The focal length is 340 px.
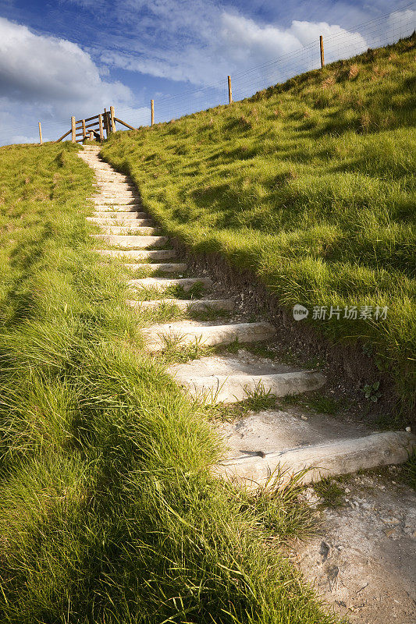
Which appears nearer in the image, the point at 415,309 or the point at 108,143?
the point at 415,309

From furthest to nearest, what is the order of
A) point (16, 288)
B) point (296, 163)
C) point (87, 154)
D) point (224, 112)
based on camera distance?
point (87, 154) > point (224, 112) > point (296, 163) > point (16, 288)

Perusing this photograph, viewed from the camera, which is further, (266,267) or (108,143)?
(108,143)

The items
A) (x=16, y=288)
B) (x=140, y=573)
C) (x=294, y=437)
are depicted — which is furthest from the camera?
(x=16, y=288)

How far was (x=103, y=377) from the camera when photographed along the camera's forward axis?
7.45 feet

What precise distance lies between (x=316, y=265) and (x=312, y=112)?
6.68 meters

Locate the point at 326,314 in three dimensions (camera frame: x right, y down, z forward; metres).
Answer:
(1.00, 0.02, 2.91)

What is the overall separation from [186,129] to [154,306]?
1141cm

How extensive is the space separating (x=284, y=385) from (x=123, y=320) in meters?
1.48

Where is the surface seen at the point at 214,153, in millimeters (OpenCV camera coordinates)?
(169, -4307, 9344)

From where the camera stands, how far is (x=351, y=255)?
11.1ft

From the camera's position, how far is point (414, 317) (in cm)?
227

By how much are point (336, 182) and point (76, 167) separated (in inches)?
443

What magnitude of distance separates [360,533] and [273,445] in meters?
0.67

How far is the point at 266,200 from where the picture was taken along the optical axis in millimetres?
5512

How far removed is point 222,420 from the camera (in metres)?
2.48

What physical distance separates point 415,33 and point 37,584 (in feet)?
47.4

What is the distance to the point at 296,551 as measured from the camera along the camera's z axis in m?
1.59

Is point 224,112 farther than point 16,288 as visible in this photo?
Yes

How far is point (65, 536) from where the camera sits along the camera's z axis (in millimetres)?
1461

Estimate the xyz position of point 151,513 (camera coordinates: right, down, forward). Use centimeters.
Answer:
(-24, 86, 147)

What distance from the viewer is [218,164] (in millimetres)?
8445

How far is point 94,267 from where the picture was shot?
14.3 ft
